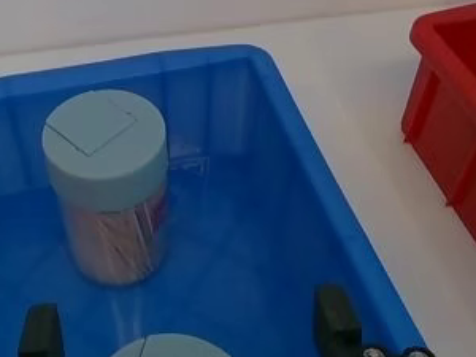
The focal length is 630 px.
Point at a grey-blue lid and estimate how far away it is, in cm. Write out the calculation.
Location: (103, 135)
Opposite edges: (45, 150), (165, 150)
Size in the image = 165 − 45 = 120 px
Physical size ≈ 4.6 cm
Depth = focal length × physical size / size in the image = 630 × 4.6 / 120 = 24.1 cm
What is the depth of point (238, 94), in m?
0.316
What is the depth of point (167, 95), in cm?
30.9
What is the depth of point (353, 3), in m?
0.442
